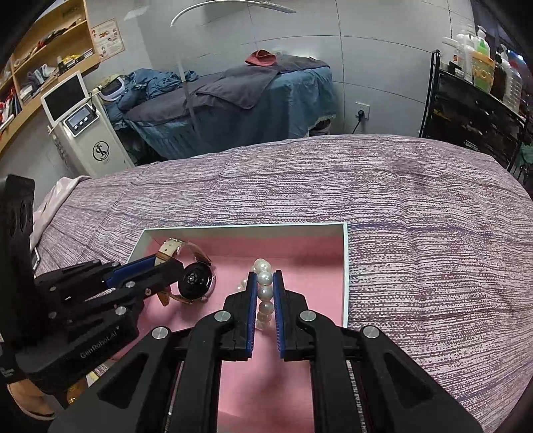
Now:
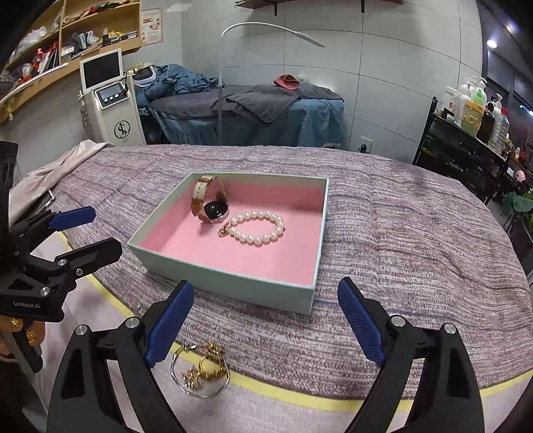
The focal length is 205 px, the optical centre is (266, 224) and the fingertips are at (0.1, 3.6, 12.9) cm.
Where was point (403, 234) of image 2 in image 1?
[456, 282]
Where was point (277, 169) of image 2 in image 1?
[263, 187]
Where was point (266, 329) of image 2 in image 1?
out of view
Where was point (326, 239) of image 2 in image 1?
[349, 316]
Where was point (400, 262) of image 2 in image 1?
[450, 333]
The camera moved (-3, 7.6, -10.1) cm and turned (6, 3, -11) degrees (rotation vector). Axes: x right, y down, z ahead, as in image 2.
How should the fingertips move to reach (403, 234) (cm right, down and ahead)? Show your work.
Match in image 1: (456, 282)
Lens distortion: too large to triangulate
Depth: about 21.3 cm
Right of the camera: about 17.1 cm
Down from the camera: about 1.2 cm
Offset = (right, down, depth) - fingertips = (17.1, 1.2, 21.3) - (0.1, 3.6, 12.9) = (17.0, -2.4, 8.4) cm
Between the fingers? no
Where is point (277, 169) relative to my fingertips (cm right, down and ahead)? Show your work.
Match in image 1: (263, 187)
Lens distortion: small
With the camera's turn undone = (263, 187) rotated by (-6, -3, 11) degrees = (257, 208)
Parallax in y = 208 - 169 = 39 px
Pixels from centre = 208 - 224 = -16 px
Depth = (focal length * move down - pixels from centre * move ahead) / parallax = (205 * 7.6 - (-16) * (-10.1)) / 39 = (1558 - 161.6) / 39 = 1396.4 / 39 = 35.8 cm
Right of the camera: about 2.0 cm
Down from the camera: about -9.8 cm
Offset = (right, down, depth) - fingertips = (2.0, -9.8, 35.8) - (0.1, 3.6, 12.9) = (1.9, -13.4, 22.9) cm
Between the fingers? no
